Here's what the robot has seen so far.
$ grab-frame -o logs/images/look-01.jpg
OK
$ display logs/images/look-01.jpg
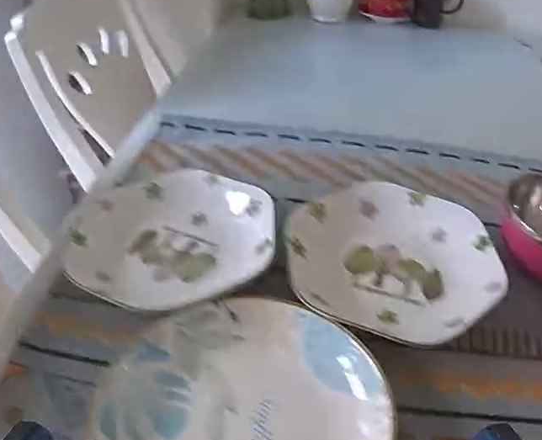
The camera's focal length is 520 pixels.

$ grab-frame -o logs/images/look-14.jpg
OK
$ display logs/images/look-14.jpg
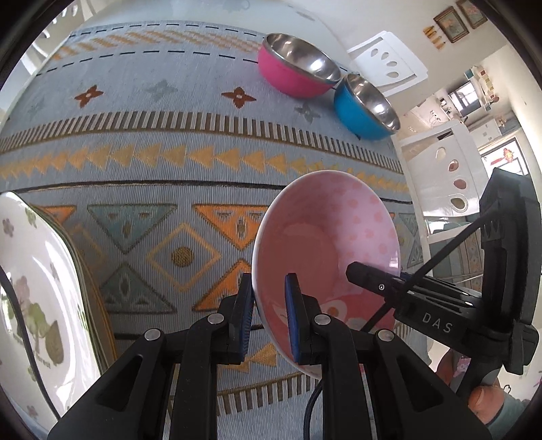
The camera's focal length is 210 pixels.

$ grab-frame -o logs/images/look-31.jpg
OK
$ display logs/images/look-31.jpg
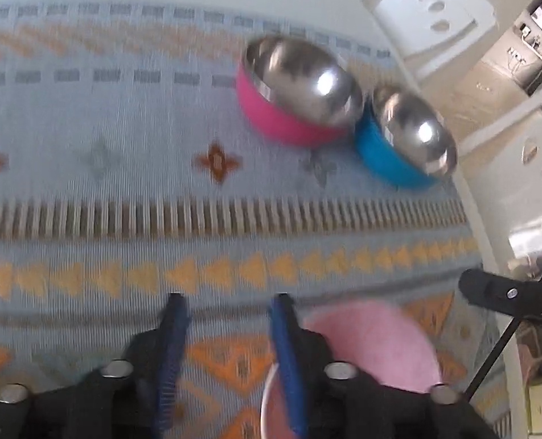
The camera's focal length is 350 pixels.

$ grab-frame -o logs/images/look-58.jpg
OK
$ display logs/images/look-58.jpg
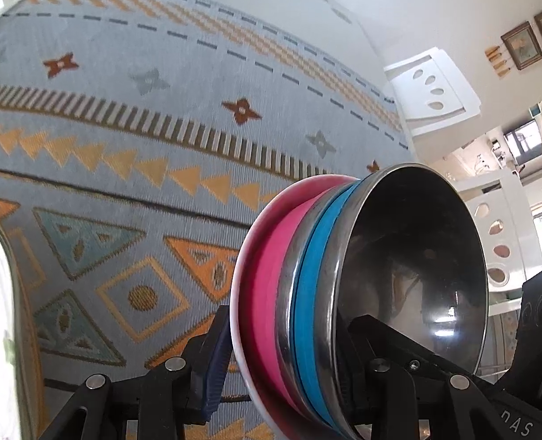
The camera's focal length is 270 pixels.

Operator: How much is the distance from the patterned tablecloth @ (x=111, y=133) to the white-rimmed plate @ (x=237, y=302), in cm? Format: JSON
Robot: {"answer_cm": 17.3}
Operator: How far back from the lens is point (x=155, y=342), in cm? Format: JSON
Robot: {"answer_cm": 14.7}
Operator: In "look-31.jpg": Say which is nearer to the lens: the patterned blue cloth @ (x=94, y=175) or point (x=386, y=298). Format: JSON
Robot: {"answer": "patterned blue cloth @ (x=94, y=175)"}
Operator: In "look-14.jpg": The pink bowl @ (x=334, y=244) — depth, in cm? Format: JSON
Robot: {"answer_cm": 19.8}
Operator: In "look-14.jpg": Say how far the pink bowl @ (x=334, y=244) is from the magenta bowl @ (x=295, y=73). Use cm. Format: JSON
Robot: {"answer_cm": 20.0}
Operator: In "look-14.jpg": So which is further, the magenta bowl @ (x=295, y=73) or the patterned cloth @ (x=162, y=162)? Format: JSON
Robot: {"answer": "magenta bowl"}
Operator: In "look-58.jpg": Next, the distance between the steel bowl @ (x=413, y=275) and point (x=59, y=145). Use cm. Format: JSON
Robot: {"answer_cm": 25.8}
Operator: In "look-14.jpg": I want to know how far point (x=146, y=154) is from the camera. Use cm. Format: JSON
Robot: {"answer_cm": 16.1}
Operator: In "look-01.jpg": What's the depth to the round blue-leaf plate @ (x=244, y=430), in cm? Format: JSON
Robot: {"answer_cm": 32.7}
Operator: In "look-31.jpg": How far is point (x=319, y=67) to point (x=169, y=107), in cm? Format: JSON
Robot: {"answer_cm": 15.2}
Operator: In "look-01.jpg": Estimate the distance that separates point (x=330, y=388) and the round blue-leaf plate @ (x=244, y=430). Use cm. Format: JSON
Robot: {"answer_cm": 6.8}
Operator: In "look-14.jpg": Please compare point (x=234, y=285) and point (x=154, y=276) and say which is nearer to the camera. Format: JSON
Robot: {"answer": "point (x=154, y=276)"}
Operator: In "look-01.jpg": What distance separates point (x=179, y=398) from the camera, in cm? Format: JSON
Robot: {"answer_cm": 34.6}
